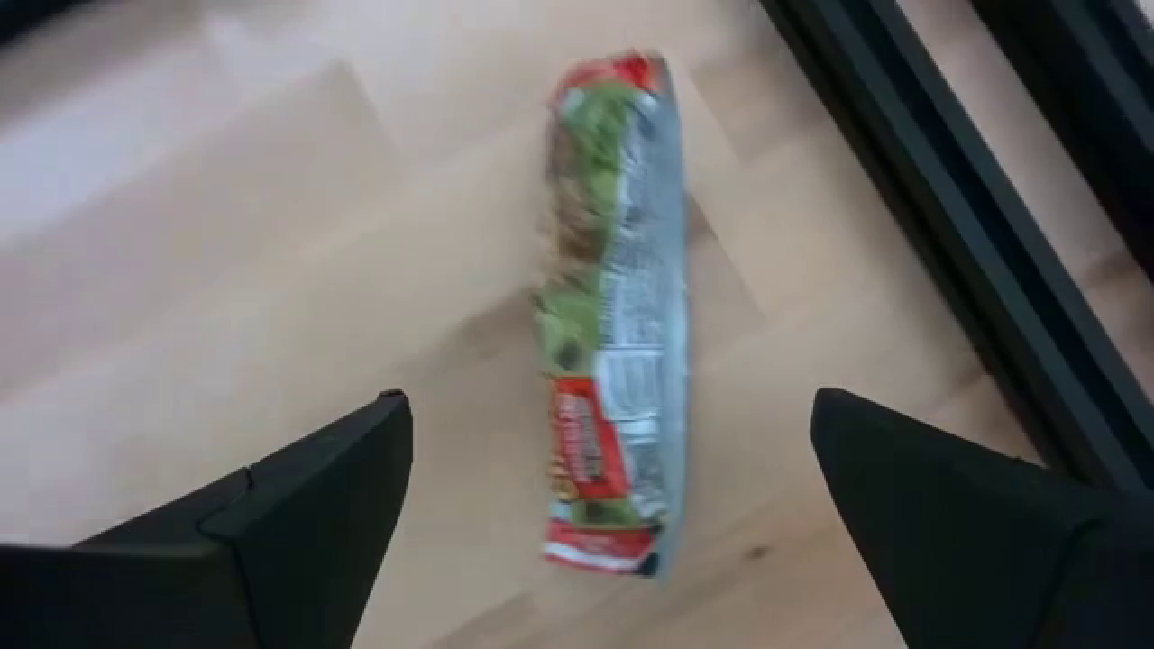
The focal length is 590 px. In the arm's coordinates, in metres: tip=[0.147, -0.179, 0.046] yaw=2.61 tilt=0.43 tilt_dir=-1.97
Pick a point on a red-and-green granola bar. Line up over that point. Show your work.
Red-and-green granola bar: pixel (613, 413)
Spot straight below the gripper: (625, 403)
Offset right in the image: about -0.002 m
Offset up in the image: about -0.002 m
Image right, in the arm's axes = (cos(yaw), sin(yaw)) = (cos(2.61), sin(2.61)) = (-0.862, 0.507)
Image up, in the arm's axes = (-sin(yaw), cos(yaw)) = (-0.507, -0.862)
Move = offset right * image right + offset up * image up = -0.002 * (-0.862, 0.507) + (-0.002) * (-0.507, -0.862) = (0.003, 0.001) m
New position = tip + move = (0.147, -0.179) + (0.003, 0.001) = (0.150, -0.178) m
Length of the move = sqrt(0.003^2 + 0.001^2) = 0.003 m
Lined up before the move (within 0.02 m)? 0.003 < 0.02, so yes
